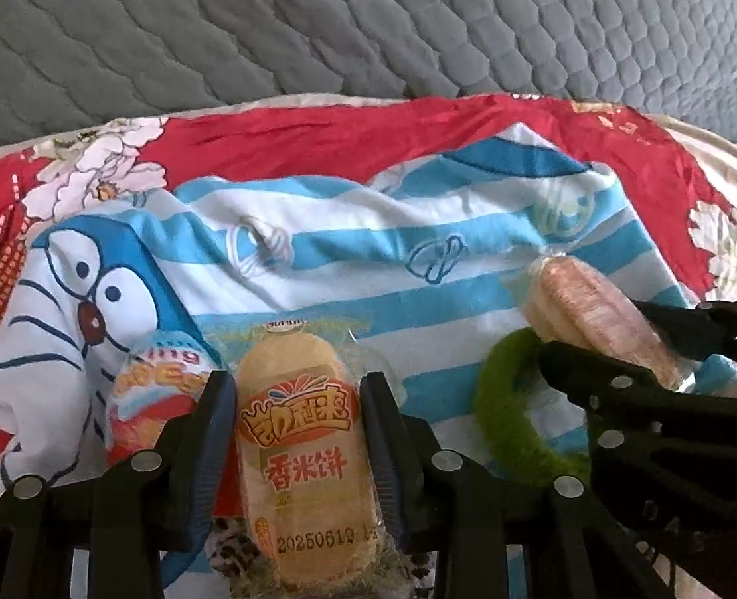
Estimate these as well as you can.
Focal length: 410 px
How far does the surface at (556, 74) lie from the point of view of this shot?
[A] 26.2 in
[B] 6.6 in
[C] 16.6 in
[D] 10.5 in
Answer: [C]
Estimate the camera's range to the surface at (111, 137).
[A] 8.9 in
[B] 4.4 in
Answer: [A]
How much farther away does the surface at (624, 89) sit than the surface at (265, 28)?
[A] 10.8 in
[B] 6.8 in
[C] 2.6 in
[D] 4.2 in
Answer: [B]
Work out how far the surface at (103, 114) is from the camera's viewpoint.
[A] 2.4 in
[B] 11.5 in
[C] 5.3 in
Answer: [B]
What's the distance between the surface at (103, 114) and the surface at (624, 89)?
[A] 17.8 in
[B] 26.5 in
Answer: [B]
